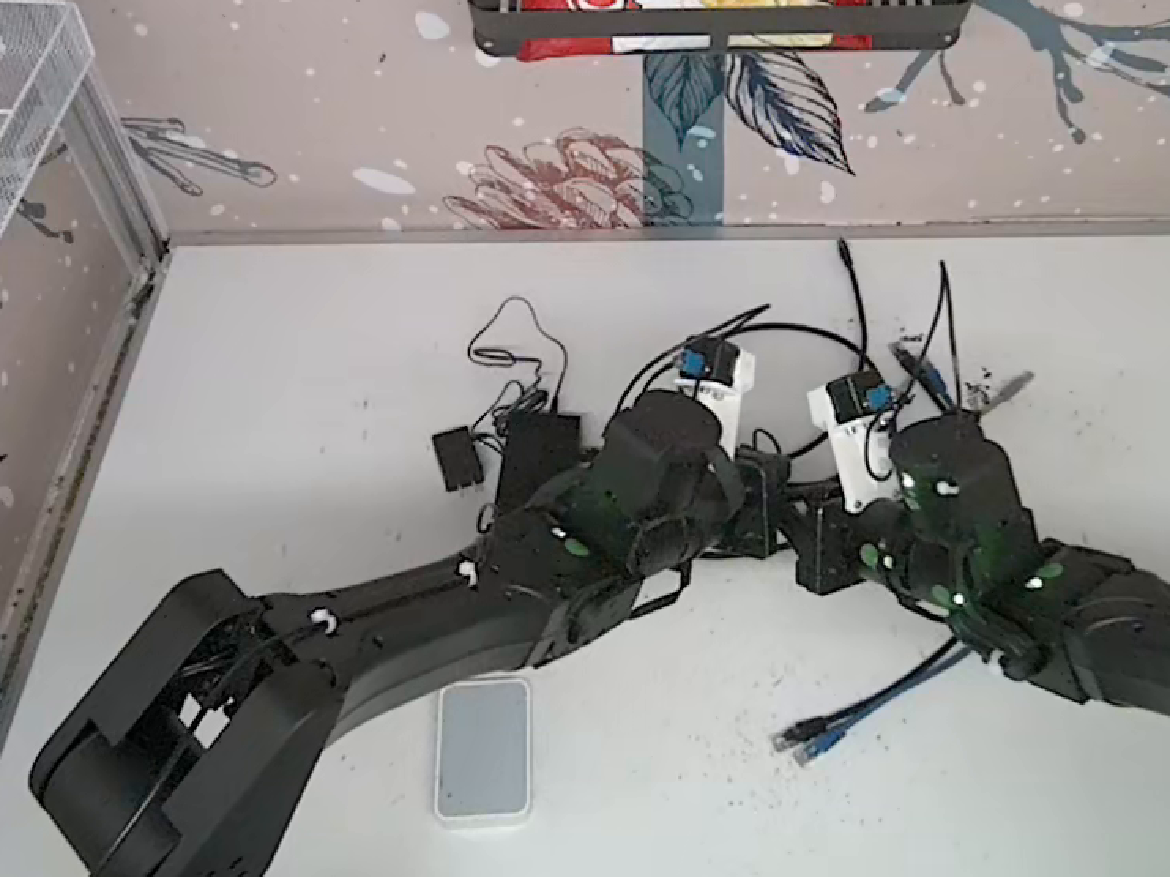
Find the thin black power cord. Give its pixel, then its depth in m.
(517, 295), 1.143 m
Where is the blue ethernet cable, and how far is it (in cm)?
(822, 742), 87.8 cm
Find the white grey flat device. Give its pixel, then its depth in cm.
(484, 732), 87.2 cm
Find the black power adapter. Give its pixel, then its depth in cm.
(456, 448), 105.7 cm
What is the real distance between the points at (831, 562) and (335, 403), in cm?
53.7
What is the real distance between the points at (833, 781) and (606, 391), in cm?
39.9
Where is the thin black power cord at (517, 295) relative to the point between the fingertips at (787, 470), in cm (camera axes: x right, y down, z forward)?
-23.2, -14.1, 27.6
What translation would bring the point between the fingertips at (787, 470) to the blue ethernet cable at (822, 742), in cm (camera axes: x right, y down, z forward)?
2.8, 20.9, 1.0
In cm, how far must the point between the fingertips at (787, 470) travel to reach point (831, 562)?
10.4
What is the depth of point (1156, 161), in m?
1.239
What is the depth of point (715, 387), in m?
0.779
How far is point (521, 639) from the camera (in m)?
0.613
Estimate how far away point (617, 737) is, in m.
0.892
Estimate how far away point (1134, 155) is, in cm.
123.2
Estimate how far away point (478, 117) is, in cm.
120.0
